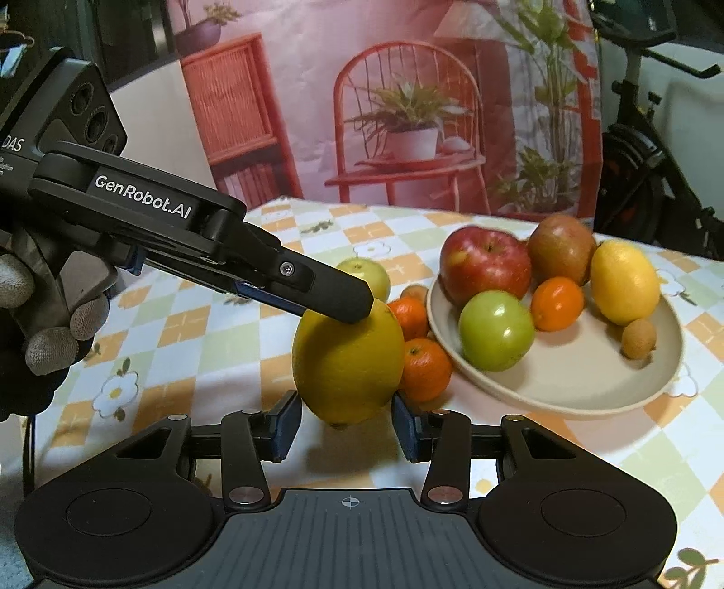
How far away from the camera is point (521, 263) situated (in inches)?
8.40

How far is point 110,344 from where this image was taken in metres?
0.333

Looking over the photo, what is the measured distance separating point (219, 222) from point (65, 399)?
1.108 feet

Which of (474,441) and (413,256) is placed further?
(413,256)

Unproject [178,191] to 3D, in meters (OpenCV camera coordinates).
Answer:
(-0.048, -0.036, 0.084)

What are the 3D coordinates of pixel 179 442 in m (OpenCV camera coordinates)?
(-0.042, 0.032, 0.074)

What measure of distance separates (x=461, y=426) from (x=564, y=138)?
1206 mm

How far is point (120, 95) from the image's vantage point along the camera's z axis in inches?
32.58

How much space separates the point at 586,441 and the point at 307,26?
952mm

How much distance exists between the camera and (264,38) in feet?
2.011

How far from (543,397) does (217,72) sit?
3.051 feet

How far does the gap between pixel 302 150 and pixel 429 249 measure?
0.606 meters

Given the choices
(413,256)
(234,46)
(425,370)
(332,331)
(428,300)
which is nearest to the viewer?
(332,331)

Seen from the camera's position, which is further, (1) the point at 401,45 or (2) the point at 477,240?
(1) the point at 401,45

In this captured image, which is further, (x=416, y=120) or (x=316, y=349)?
(x=416, y=120)

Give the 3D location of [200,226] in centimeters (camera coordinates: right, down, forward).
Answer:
(-4.4, -2.7, 9.2)

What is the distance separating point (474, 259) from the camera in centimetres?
21.7

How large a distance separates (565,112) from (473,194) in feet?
1.561

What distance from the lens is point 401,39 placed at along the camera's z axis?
65.4cm

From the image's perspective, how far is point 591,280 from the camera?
20.8cm

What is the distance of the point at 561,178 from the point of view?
92.3 centimetres

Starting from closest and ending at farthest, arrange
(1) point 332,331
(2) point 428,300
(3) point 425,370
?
1. (1) point 332,331
2. (3) point 425,370
3. (2) point 428,300

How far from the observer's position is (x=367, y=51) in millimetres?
669
